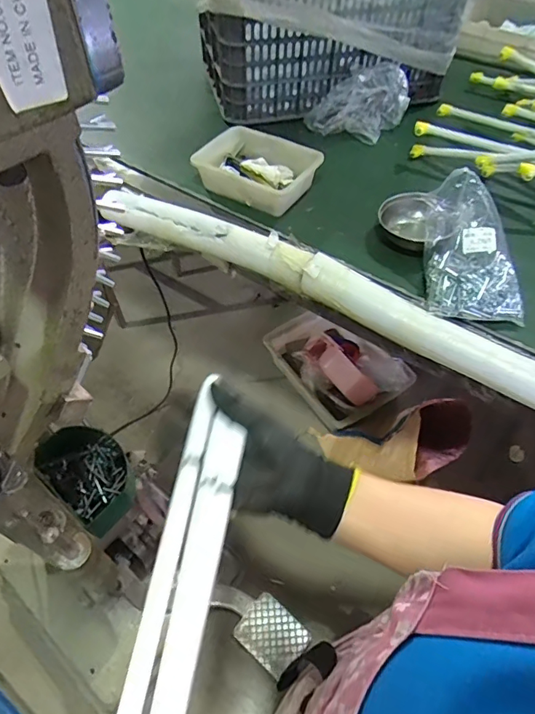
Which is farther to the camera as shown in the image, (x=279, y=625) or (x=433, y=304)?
(x=279, y=625)

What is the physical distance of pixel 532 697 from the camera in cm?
18.0

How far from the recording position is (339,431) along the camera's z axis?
1.586 meters

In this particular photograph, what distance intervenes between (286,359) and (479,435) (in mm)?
748

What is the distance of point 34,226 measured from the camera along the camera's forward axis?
0.817ft

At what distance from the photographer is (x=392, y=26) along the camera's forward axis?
1.050 m

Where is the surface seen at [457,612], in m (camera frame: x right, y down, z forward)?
(0.089, 0.120, 0.220)

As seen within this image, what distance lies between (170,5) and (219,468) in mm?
1425

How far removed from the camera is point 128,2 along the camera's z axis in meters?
1.291

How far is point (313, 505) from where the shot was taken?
1.298 ft

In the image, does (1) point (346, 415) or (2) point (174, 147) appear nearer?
(2) point (174, 147)

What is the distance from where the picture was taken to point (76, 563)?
482mm

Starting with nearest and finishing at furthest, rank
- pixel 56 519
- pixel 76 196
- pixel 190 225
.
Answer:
pixel 76 196 < pixel 56 519 < pixel 190 225

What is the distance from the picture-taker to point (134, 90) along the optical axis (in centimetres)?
131.2

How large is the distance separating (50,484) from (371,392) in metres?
1.156

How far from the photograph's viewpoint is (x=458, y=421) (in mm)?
1408

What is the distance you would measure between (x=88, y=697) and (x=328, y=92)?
1.582 m

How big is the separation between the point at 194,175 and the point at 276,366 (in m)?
0.893

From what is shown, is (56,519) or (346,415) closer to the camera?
(56,519)

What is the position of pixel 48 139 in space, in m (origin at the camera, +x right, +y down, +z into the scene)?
(-0.093, -0.093, 0.199)

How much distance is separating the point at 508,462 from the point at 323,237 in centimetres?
121.9

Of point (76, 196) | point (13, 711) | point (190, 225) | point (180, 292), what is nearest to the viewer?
point (76, 196)

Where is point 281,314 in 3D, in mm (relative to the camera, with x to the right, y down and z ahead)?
(63, -186, 2029)
